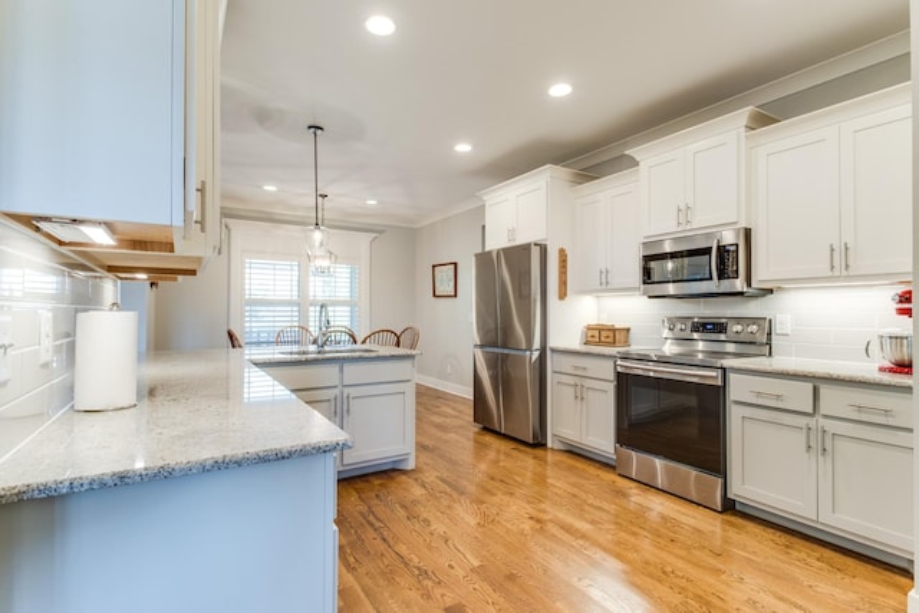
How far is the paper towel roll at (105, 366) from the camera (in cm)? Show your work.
Edge pixels: (106, 309), (105, 411)
True span ≈ 27.2 cm
Span in the image = √((106 - 105)² + (411 - 309)²) = 102 px
Focal length ≈ 460 px
Distance = focal length × true span / span in the image = 460 × 27.2 / 102 = 122.7 cm
